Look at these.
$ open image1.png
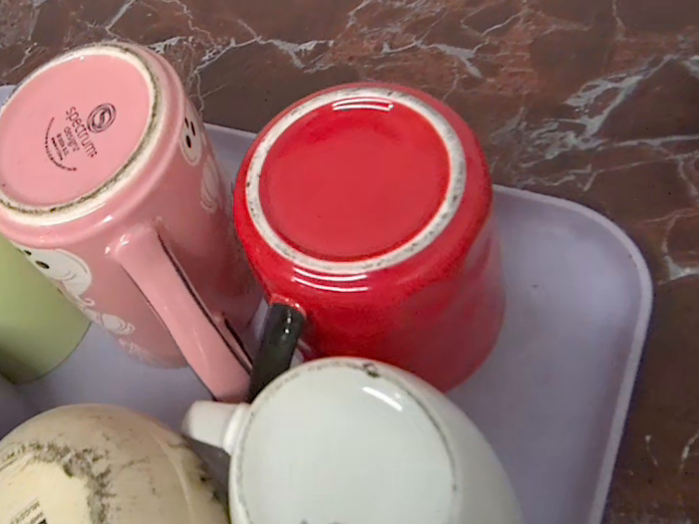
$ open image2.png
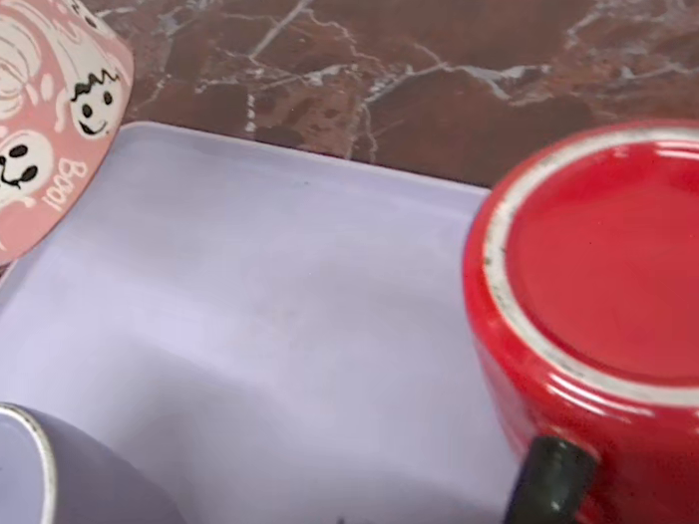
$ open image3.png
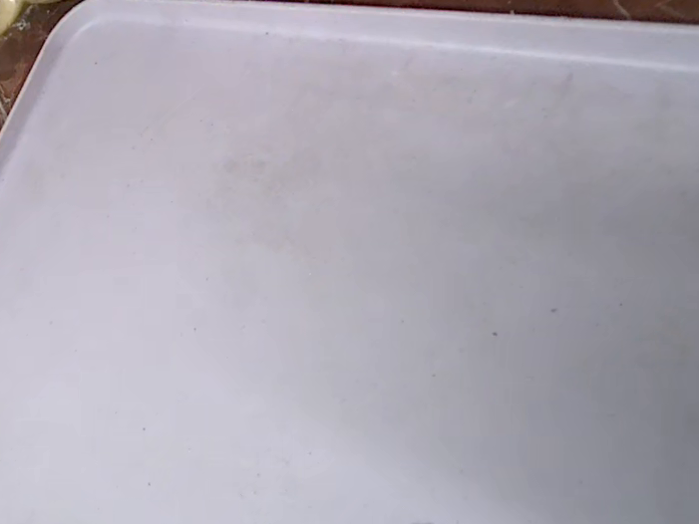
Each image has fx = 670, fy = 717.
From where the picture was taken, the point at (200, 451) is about 0.264m away.
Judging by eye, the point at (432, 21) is 0.280m from the camera.
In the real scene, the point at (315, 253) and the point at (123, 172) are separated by 0.113m, point to point.
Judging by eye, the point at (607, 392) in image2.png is 0.175m from the camera.
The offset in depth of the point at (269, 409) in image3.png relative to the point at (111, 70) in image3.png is -0.088m.
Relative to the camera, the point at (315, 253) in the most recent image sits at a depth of 0.275m.
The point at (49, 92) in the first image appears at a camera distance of 0.236m.
